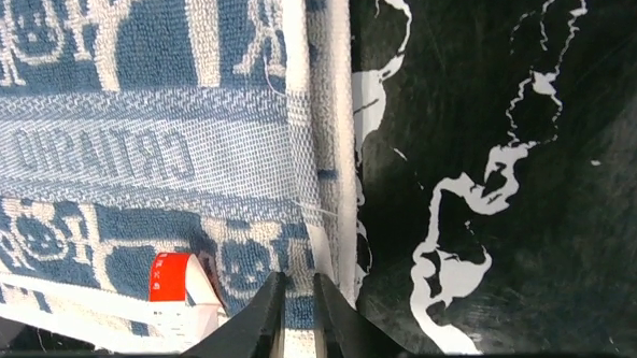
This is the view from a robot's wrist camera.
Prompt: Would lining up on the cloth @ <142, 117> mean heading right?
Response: No

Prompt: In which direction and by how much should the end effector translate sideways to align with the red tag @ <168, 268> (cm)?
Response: Left by 4.6 centimeters

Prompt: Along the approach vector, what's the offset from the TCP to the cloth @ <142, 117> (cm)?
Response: 4.0 centimeters

